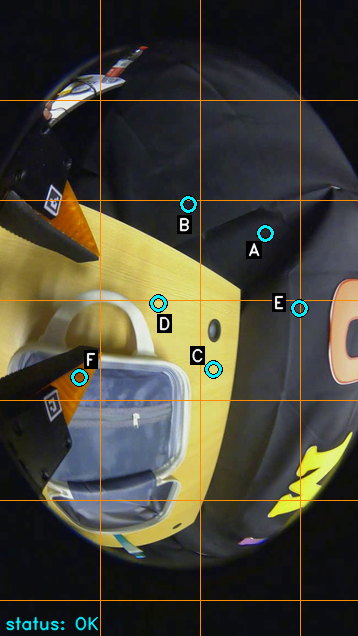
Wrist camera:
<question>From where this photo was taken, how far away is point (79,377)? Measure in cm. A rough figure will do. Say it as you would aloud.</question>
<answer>ten centimetres</answer>
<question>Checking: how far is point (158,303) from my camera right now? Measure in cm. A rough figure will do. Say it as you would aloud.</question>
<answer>twenty-five centimetres</answer>
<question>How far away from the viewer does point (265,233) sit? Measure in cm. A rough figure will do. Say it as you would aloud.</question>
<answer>thirty-eight centimetres</answer>
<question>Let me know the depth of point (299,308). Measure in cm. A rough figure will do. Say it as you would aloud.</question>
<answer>thirty-three centimetres</answer>
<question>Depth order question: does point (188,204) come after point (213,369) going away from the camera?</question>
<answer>yes</answer>
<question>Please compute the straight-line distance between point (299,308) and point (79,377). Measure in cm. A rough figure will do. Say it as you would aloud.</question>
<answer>forty-seven centimetres</answer>
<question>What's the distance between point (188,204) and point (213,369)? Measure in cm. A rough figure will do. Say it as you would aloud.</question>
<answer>forty-four centimetres</answer>
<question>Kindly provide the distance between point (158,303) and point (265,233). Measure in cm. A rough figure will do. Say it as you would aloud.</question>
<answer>thirty-nine centimetres</answer>
